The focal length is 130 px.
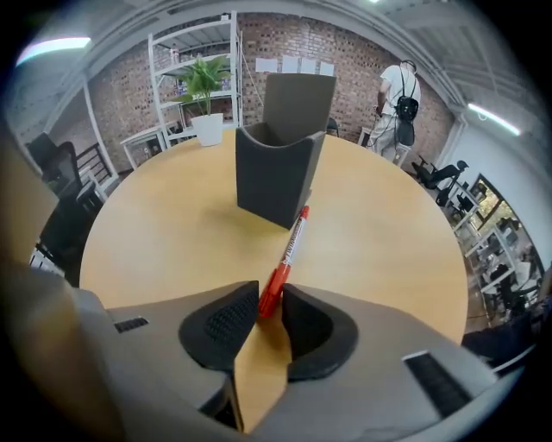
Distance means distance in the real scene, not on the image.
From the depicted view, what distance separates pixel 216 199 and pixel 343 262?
0.621 feet

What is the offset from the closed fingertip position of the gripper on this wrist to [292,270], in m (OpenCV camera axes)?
(0.026, -0.004, 0.013)

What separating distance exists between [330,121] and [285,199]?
84.26 inches

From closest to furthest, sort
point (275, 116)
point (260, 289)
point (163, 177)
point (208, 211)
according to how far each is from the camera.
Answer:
1. point (260, 289)
2. point (275, 116)
3. point (208, 211)
4. point (163, 177)

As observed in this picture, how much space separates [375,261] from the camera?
0.416 ft

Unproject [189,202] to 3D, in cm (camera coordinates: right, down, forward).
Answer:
(-13.1, -2.8, 18.2)

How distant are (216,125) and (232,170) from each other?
0.230m

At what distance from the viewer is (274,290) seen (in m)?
0.103

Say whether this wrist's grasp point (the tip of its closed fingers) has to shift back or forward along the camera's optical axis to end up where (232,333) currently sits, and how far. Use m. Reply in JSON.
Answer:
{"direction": "back", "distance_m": 0.033}

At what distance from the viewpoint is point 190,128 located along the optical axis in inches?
52.87

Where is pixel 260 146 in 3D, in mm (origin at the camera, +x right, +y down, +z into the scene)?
(-12, -70, 113)

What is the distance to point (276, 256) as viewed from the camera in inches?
5.10

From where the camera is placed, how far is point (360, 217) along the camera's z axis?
0.579 feet

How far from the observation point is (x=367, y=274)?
116 millimetres

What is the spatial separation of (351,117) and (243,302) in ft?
8.813

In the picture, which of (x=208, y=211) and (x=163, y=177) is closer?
(x=208, y=211)

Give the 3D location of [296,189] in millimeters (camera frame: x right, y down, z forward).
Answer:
(22, -30, 123)

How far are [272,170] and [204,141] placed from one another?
0.391 meters

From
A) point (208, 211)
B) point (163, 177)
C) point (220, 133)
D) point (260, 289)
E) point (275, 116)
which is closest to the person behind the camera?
point (260, 289)

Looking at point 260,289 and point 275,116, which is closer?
point 260,289

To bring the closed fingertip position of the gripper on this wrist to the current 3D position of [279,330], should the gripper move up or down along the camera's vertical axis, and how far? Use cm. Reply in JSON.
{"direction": "down", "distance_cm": 3.4}

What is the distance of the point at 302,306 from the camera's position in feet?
0.260

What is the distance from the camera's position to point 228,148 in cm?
34.9

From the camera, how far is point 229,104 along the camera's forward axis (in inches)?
57.73

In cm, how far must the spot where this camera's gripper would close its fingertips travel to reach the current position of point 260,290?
1.0

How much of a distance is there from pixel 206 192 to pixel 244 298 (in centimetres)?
18.1
